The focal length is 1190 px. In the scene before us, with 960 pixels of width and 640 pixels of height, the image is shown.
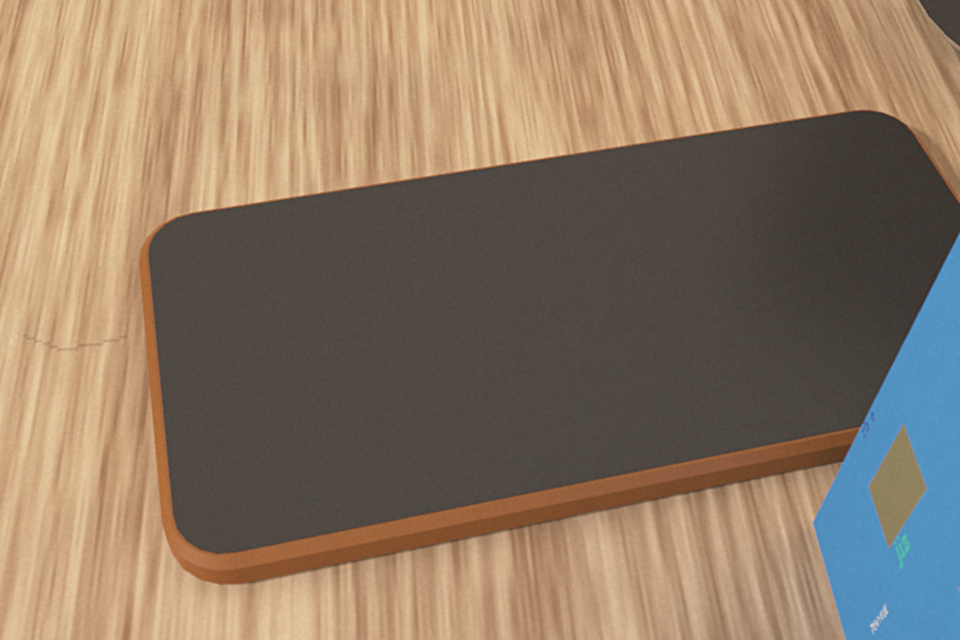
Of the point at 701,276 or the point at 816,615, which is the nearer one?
the point at 816,615

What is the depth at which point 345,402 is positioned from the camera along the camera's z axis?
198mm

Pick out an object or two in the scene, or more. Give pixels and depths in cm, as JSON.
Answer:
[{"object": "phone", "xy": [529, 337], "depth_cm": 20.8}]

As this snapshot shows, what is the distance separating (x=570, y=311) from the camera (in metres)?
0.211

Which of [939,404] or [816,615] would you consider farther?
[816,615]

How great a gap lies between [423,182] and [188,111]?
58mm

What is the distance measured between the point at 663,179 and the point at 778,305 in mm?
36

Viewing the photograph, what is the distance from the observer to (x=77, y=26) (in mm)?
269

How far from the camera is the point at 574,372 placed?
0.203 m

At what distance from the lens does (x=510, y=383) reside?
0.661ft

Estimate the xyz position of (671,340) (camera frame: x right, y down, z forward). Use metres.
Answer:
(0.033, 0.004, 0.208)

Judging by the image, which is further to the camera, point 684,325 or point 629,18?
point 629,18

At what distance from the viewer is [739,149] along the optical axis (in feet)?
0.780

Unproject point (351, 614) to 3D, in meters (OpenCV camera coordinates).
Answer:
(-0.020, 0.045, 0.184)

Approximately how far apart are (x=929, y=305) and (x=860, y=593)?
5.0 cm

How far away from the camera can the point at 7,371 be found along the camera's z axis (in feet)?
0.691

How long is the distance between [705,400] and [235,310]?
8.3cm

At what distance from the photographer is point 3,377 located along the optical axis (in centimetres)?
21.0
